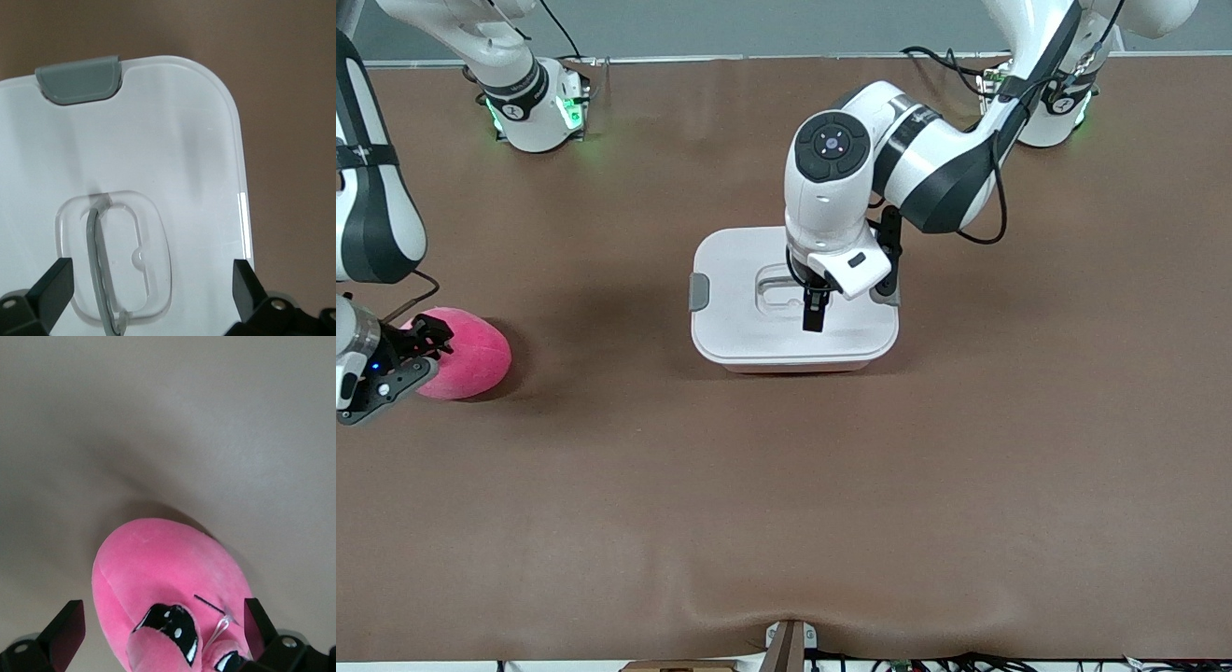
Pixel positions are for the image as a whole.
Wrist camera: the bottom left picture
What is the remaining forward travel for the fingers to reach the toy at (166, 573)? 5.5 cm.
